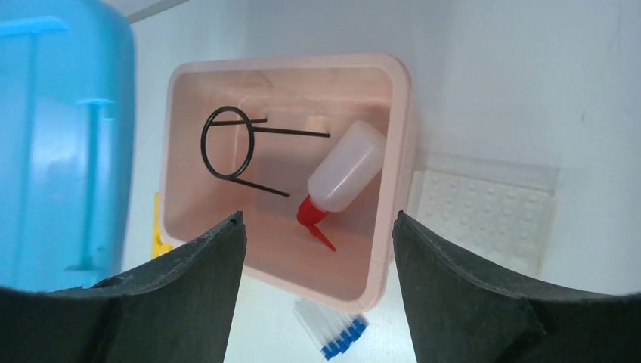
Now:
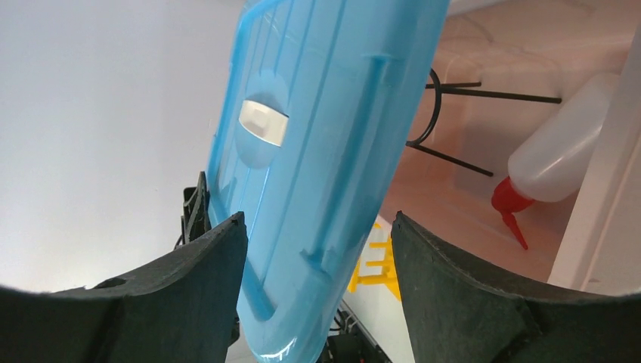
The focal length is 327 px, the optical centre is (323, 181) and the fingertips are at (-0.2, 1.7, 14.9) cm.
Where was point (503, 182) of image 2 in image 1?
[305, 200]
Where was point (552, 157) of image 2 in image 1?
[339, 178]
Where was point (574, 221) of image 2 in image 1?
[378, 222]
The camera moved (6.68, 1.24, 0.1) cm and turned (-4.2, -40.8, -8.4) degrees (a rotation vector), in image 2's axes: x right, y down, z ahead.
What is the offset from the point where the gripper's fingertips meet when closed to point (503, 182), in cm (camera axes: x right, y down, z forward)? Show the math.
Same point in image 1: (305, 200)
Lens distortion: small
With the camera's turn undone = (305, 200) rotated by (4.2, 40.8, 8.4) degrees = (572, 194)
Disparity in x = 572 - 503 = 69 px
Pixels from centre = 572 - 323 = 249 px
Depth = (focal length * move right - pixels from centre * move ahead) / disparity = (327 * 6.68 - 249 * 0.1) / 69 = (2184.36 - 24.9) / 69 = 2159.46 / 69 = 31.3 cm
Right of the camera ≈ 17.4 cm
Down from the camera ≈ 0.1 cm
From the fingertips = (right, down, depth) - fingertips = (17.4, 0.1, 31.3) - (-0.2, 1.7, 14.9) = (17.6, -1.6, 16.4) cm
Between the fingers? no
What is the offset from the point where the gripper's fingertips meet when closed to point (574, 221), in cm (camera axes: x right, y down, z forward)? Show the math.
Same point in image 1: (378, 222)
Lens distortion: small
With the camera's turn undone = (378, 222) rotated by (4.2, 40.8, 8.4) degrees = (703, 247)
Disparity in x = 703 - 574 = 129 px
Pixels from centre = 703 - 323 = 380 px
Depth = (focal length * move right - pixels from centre * move ahead) / disparity = (327 * 6.68 - 380 * 0.1) / 129 = (2184.36 - 38) / 129 = 2146.36 / 129 = 16.6 cm
Right of the camera ≈ 12.9 cm
Down from the camera ≈ 2.1 cm
From the fingertips = (right, down, depth) - fingertips = (12.9, 2.1, 16.6) - (-0.2, 1.7, 14.9) = (13.1, 0.4, 1.7) cm
Between the fingers? no
